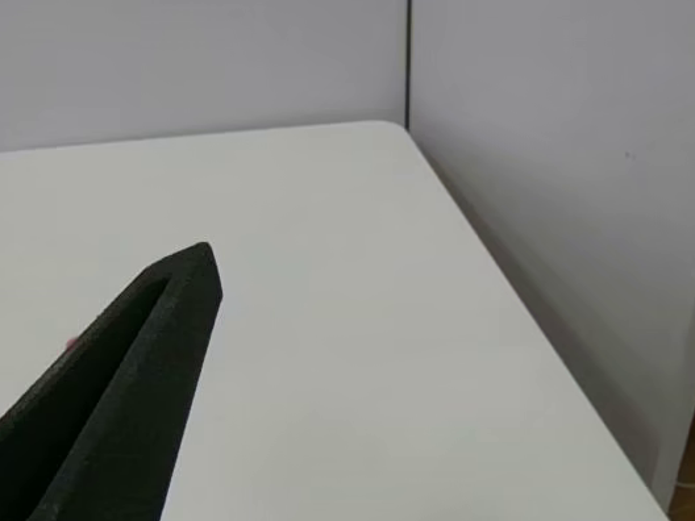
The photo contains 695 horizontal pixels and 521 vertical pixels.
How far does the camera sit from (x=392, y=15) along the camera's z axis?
2.603 ft

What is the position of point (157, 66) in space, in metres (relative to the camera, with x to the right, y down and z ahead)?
(-0.157, -0.165, 0.775)

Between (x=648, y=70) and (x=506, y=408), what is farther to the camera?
(x=648, y=70)

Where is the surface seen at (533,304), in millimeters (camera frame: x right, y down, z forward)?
(162, 38, 724)

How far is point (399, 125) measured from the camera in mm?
851

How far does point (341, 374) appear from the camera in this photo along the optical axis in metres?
0.517

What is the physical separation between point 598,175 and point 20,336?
0.396m

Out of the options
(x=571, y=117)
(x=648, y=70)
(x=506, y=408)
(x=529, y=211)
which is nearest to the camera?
(x=506, y=408)

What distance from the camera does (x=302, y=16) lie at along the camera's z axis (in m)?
0.779

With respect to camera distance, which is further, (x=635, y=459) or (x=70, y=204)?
(x=70, y=204)

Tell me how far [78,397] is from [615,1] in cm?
52.7

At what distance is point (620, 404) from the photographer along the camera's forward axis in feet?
2.108

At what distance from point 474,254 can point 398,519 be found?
10.23 inches

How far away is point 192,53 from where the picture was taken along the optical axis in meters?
0.776

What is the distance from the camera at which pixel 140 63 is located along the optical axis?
30.35 inches

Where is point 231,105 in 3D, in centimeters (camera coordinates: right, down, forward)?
(-10.0, -13.8, 80.6)

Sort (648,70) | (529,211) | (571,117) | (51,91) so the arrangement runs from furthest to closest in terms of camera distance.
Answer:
1. (51,91)
2. (529,211)
3. (571,117)
4. (648,70)

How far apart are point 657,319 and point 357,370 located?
8.62 inches

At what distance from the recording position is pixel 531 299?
72.8 cm

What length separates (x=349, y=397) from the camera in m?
0.497

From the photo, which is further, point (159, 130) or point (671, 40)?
point (159, 130)

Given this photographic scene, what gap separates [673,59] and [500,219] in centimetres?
25.8

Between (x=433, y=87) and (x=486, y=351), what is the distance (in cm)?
34.2
